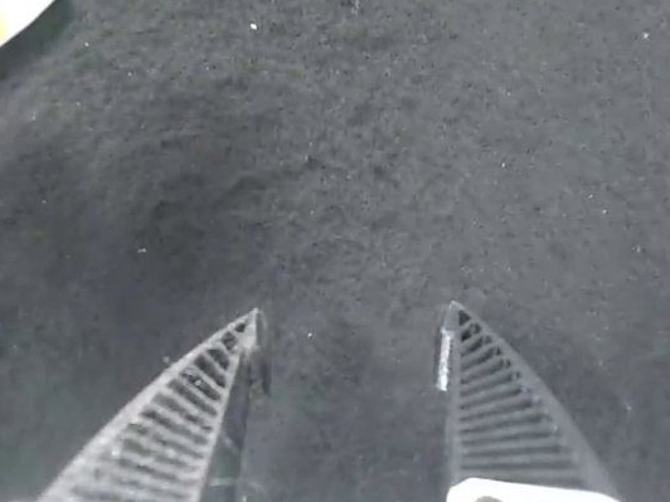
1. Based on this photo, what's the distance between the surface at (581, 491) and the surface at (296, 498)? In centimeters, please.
roughly 7.5 cm
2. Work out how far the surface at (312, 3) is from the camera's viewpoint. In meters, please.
I'd estimate 0.177 m.
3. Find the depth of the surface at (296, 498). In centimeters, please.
Close to 13.8 cm.
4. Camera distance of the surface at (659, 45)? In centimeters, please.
Looks like 18.4 cm.
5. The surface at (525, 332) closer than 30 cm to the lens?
Yes
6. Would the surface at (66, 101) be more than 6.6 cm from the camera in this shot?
Yes
